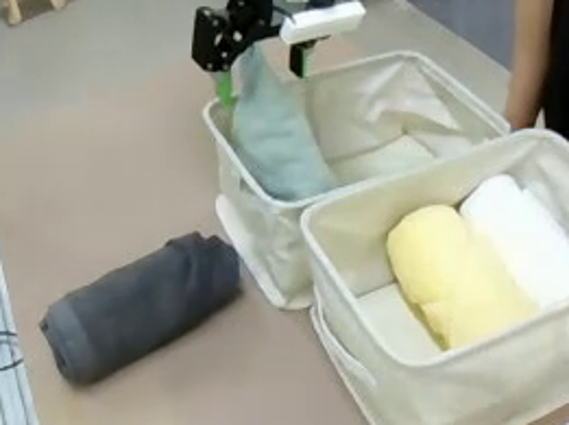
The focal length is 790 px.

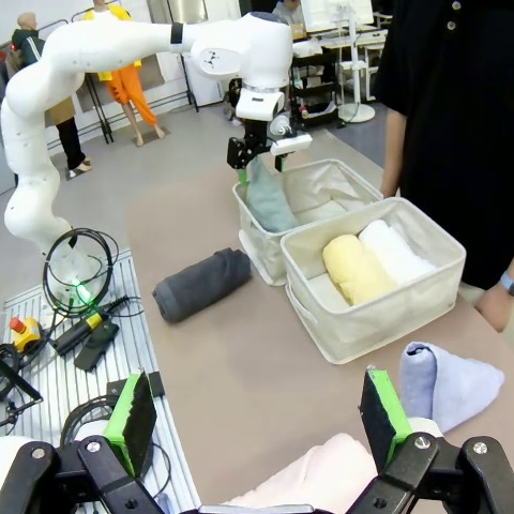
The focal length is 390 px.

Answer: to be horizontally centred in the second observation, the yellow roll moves left.
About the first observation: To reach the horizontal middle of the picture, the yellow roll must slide left.
